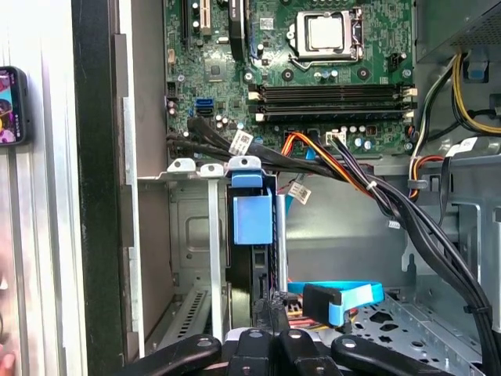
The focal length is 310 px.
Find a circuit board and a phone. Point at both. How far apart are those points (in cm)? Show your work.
Circuit board: pixel (202, 68), depth ≈ 30.5 cm
Phone: pixel (14, 121), depth ≈ 31.0 cm
Offset across the image ≈ 19.8 cm
Depth offset = 31.0 - 30.5 = 0.5 cm
Total distance = √(offset across the image² + depth offset²) = √(19.8² + 0.5²) = 19.8 cm
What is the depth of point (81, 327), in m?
0.330
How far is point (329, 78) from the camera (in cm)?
30.6
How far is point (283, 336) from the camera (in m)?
0.114
